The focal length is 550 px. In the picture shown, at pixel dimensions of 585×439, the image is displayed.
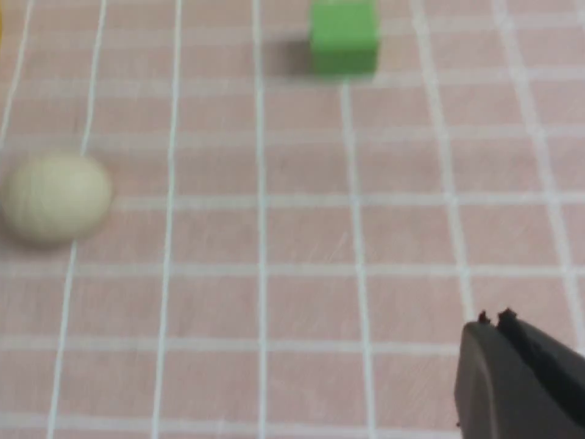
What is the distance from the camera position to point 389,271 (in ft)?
0.900

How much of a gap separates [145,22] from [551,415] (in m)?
0.331

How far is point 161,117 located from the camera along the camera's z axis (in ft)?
1.037

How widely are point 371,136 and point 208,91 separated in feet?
0.323

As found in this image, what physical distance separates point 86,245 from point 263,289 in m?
0.097

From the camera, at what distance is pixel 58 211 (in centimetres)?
27.8

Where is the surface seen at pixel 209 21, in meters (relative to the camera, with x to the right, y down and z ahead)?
(-0.052, -0.124, 0.345)

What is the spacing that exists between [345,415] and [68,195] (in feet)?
0.570

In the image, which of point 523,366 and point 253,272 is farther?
point 253,272

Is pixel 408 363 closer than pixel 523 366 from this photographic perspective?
No

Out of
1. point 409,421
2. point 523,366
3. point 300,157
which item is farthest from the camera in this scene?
point 300,157

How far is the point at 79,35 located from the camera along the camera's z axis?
34.5 centimetres

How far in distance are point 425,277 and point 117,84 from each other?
208 millimetres

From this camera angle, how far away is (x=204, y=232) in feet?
0.939

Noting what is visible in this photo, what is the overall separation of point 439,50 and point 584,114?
0.085m

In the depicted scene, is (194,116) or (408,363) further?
(194,116)

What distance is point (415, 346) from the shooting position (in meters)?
0.260

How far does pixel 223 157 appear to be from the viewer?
0.304 meters

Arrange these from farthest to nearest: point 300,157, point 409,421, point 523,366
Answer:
1. point 300,157
2. point 409,421
3. point 523,366

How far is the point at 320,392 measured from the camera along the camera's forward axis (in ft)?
0.834

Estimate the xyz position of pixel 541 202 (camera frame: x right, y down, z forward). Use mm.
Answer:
(125, -8, 285)

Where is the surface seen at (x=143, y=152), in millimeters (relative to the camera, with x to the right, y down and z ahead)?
(-84, -38, 307)

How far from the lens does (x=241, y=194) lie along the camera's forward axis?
0.294 metres
